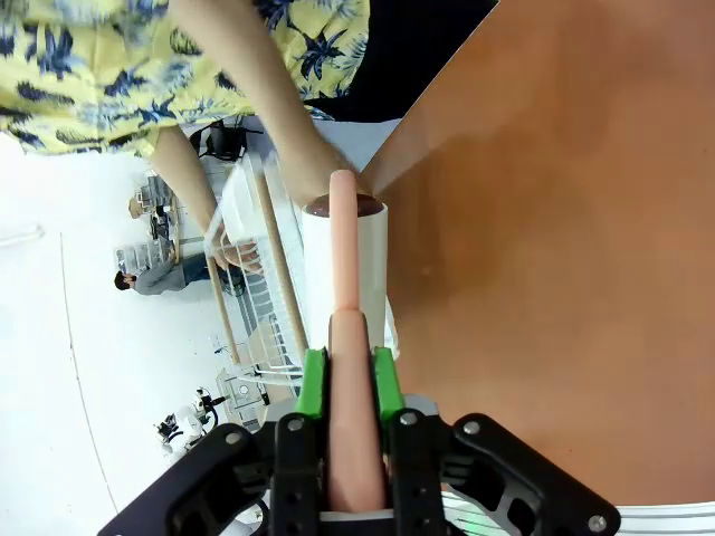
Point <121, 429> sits 4.336m from the camera.
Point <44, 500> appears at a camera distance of 3.432m.
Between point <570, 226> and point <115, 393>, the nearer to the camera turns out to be point <570, 226>.
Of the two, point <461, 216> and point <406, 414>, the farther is point <461, 216>.
